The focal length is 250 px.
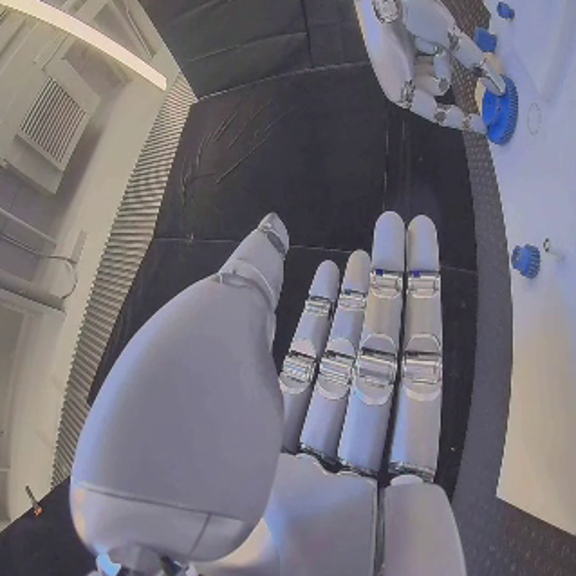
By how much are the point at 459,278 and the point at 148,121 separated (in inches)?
72.75

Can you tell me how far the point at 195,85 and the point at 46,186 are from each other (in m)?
1.357

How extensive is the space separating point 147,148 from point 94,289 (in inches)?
30.10

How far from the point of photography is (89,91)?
4.509 ft

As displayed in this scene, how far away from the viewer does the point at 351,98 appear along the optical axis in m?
0.914

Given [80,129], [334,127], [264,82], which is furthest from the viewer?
[80,129]

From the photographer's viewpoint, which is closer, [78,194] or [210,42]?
[210,42]

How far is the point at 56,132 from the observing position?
1195 mm

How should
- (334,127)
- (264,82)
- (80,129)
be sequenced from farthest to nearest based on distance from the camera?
(80,129)
(264,82)
(334,127)

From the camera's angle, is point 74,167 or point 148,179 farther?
point 74,167

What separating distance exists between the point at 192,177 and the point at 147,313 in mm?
530

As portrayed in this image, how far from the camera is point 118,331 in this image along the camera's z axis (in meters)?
0.919

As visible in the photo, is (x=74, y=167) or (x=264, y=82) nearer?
(x=264, y=82)

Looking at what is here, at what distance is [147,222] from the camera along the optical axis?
3.572 feet

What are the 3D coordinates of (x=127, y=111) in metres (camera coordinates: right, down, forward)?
(-1.262, -1.213, 1.542)

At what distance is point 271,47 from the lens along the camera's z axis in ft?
3.281

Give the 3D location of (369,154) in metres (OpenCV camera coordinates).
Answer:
(0.297, -0.380, 0.817)

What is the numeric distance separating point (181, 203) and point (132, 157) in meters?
0.706

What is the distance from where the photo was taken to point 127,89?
1698 mm

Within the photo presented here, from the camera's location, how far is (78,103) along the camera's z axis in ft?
4.298

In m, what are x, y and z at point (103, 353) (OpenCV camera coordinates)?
(-0.856, 0.237, 0.912)

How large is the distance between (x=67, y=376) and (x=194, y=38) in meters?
1.656

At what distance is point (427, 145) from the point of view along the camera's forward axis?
2.528 ft
